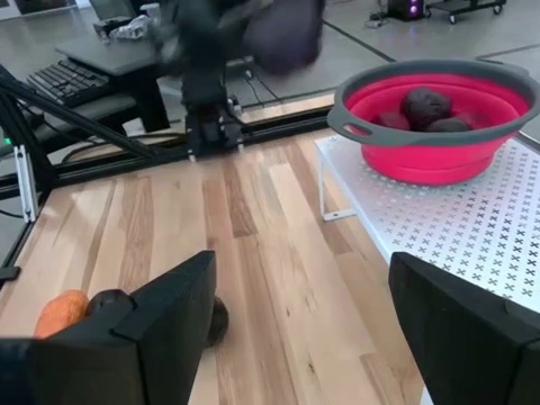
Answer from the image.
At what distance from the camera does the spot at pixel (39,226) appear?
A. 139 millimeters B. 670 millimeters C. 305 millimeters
B.
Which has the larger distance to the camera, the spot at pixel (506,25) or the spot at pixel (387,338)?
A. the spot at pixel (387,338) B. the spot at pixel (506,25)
B.
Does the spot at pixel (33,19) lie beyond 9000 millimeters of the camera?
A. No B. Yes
A.
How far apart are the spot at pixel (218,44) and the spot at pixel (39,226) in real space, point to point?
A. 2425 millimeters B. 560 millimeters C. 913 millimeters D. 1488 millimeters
B.
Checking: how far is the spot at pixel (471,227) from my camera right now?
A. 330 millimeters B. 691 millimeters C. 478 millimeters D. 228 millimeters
A.
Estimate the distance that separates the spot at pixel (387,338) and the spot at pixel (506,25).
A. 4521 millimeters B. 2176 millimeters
A.
